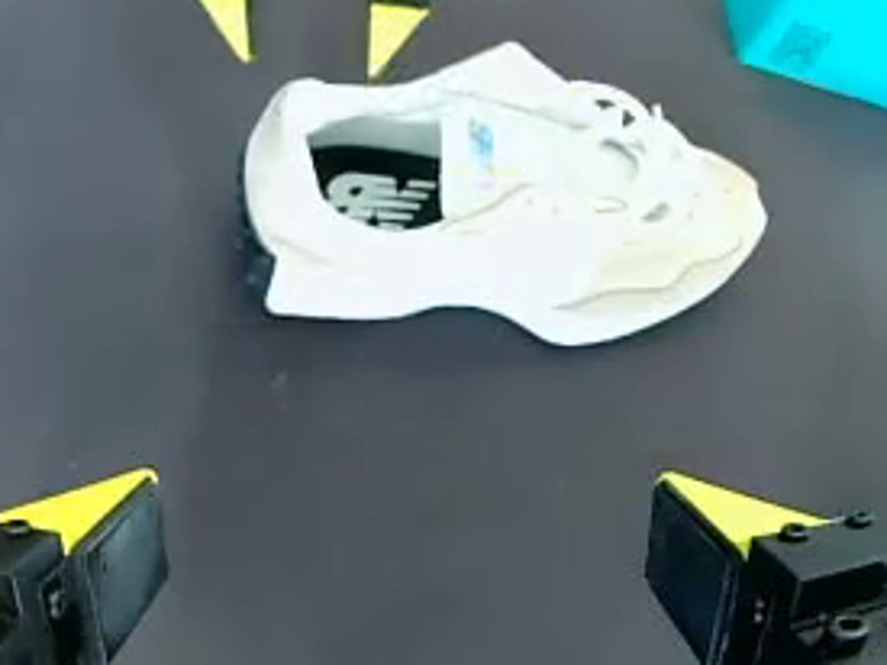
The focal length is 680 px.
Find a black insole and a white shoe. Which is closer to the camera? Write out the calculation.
Black insole: pixel (388, 188), depth ≈ 34.4 cm
White shoe: pixel (527, 195), depth ≈ 28.0 cm
Depths: 28.0 < 34.4
Answer: white shoe
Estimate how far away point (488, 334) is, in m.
0.361
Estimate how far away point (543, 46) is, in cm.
46.0
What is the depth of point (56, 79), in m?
0.407
